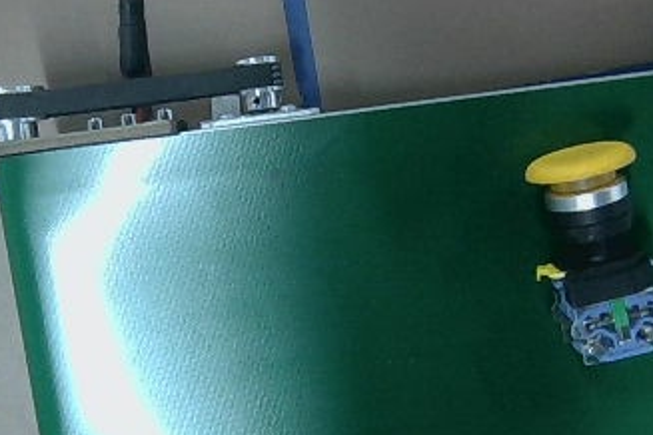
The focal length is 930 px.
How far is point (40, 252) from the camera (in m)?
0.378
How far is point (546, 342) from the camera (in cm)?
37.0
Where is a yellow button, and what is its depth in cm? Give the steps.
Pixel: (580, 162)
Edges: (525, 176), (634, 149)
Span in pixels = √((634 − 525)² + (176 − 149)²) = 112 px
Actual span ≈ 4.0 cm
Depth = focal length × actual span / span in pixels = 930 × 4.0 / 112 = 33.2 cm
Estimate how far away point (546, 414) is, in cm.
37.3
